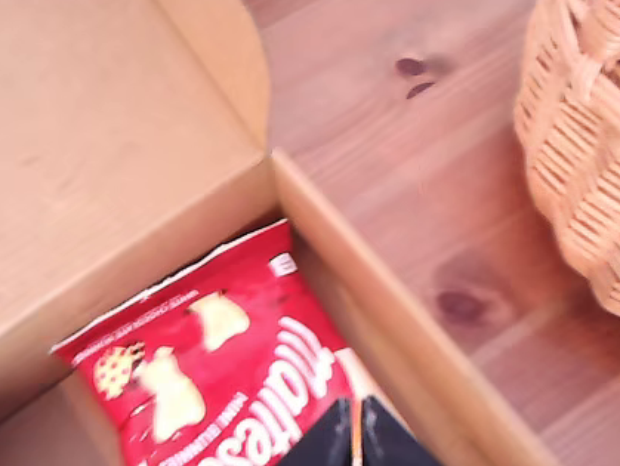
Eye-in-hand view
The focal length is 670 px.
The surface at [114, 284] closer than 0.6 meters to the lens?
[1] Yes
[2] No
[1] Yes
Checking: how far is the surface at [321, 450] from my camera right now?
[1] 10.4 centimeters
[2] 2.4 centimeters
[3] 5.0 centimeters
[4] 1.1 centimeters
[1] 10.4 centimeters
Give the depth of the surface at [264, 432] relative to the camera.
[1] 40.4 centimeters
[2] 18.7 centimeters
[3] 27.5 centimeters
[3] 27.5 centimeters
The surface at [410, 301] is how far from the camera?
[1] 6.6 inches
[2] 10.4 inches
[2] 10.4 inches
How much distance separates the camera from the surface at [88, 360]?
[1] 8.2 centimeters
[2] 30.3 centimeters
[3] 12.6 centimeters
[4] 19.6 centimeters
[2] 30.3 centimeters
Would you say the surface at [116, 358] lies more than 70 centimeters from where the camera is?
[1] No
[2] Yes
[1] No
